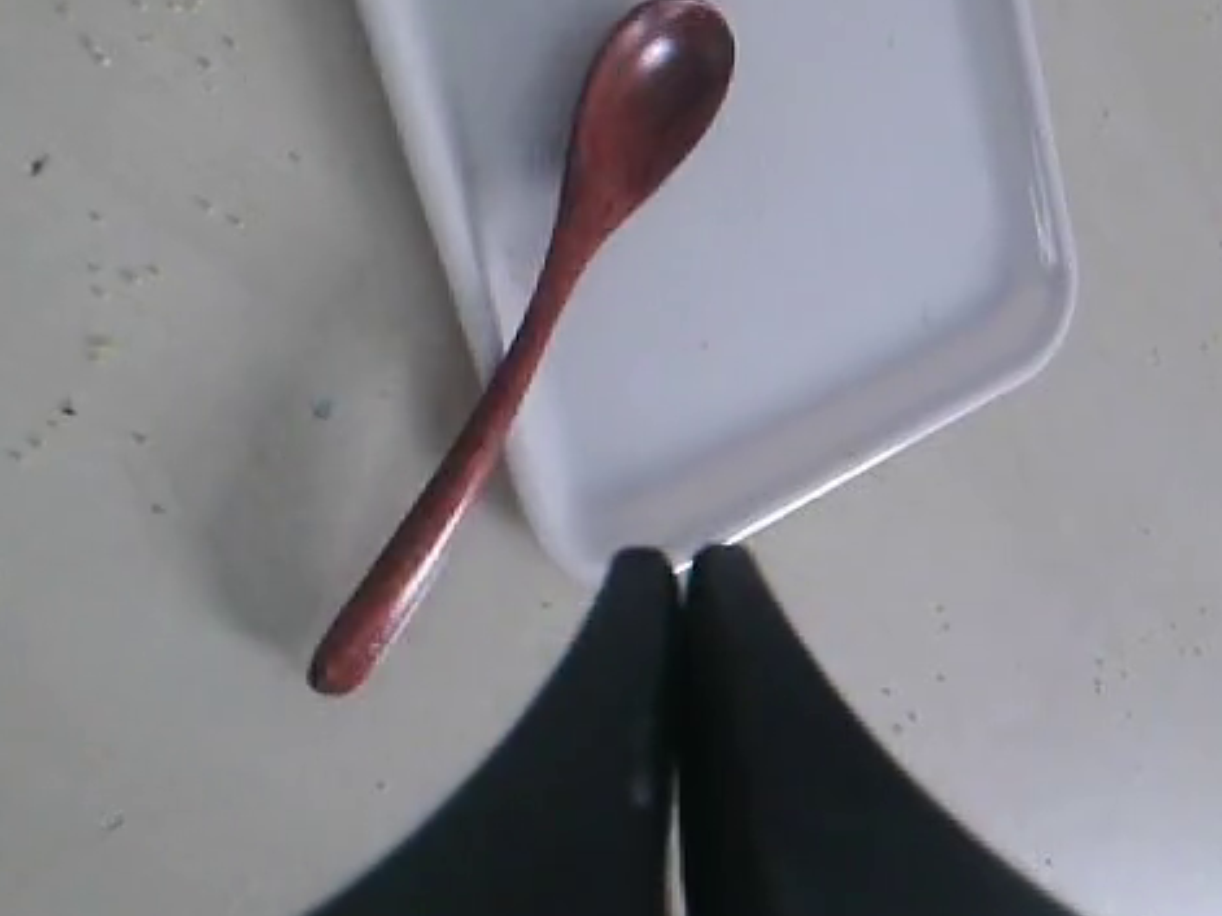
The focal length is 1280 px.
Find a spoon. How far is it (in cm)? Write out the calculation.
Location: (662, 68)
Edges: (355, 688), (698, 1)
Span in the image = √((698 - 355)² + (688 - 1)²) = 768 px
Actual span ≈ 17.9 cm
Distance = focal length · actual span / span in the image = 1280 · 17.9 / 768 = 29.8 cm
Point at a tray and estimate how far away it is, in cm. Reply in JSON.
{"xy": [852, 268], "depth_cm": 36.2}
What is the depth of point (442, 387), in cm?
30.0
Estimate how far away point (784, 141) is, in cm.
34.6
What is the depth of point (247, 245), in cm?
27.4
